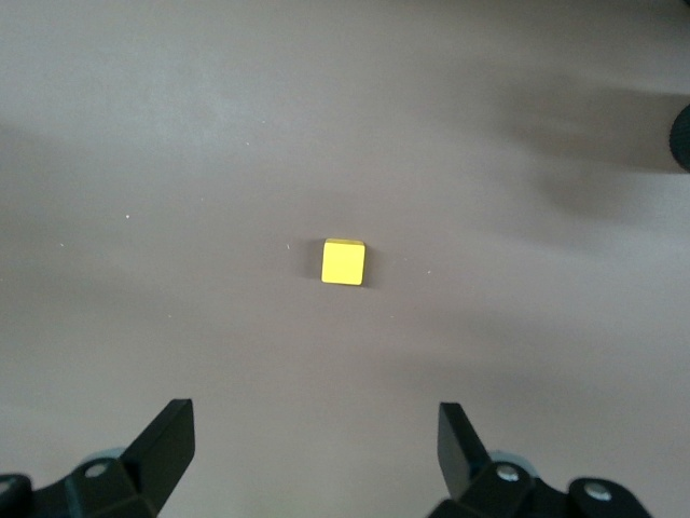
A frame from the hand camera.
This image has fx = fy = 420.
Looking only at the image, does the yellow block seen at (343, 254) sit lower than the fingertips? No.
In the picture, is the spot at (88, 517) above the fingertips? No.
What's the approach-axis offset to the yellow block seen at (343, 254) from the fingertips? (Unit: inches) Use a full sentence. Moving straight along its axis, the tool tip reaches the level of the yellow block seen at (343, 254) after 14.1 in.
